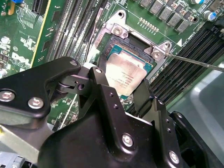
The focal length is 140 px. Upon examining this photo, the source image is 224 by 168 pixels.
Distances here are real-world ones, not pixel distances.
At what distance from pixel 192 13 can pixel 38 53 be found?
0.479ft

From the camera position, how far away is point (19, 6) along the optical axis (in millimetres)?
129

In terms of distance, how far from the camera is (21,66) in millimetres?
165

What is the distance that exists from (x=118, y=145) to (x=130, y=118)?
32 millimetres

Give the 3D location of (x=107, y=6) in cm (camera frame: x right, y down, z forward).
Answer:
(-0.4, -6.9, 12.6)

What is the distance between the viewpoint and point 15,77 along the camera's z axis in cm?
7.1

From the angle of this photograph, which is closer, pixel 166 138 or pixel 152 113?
pixel 166 138

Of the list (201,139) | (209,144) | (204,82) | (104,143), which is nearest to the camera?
(104,143)

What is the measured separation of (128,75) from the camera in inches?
5.87

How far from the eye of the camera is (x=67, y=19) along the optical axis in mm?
132

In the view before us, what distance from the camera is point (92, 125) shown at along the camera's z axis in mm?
70

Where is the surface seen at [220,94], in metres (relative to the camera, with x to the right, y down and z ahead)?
(0.111, 0.011, 0.139)

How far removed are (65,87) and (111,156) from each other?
62 millimetres

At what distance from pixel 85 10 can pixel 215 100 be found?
15.7 cm

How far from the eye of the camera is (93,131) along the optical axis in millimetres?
68

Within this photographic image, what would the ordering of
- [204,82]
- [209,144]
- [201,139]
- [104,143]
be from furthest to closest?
[204,82] → [209,144] → [201,139] → [104,143]

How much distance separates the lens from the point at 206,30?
0.130 meters

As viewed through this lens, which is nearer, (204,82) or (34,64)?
(34,64)

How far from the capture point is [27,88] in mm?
69

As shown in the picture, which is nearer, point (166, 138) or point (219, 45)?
point (166, 138)

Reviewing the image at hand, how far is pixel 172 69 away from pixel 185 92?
0.131 feet

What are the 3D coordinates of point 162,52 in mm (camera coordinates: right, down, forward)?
(52, -31, 141)

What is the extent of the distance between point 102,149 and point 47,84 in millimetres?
47
